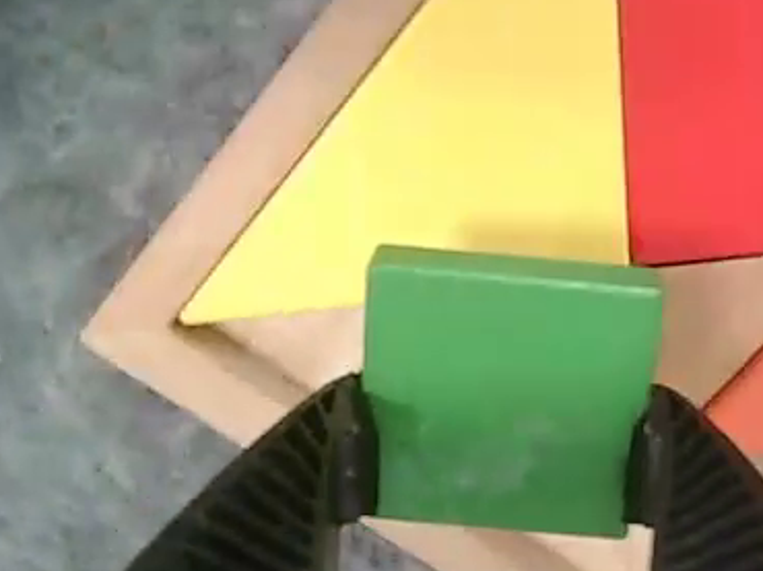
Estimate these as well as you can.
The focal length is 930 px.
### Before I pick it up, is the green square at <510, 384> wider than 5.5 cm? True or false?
False

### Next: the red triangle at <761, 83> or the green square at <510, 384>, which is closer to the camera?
I'd say the green square.

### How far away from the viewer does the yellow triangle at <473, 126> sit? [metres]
Approximately 0.146 m.

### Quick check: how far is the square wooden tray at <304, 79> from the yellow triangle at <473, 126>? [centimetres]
2.7 cm

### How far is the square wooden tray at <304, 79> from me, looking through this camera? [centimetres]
Roughly 14.2 cm.

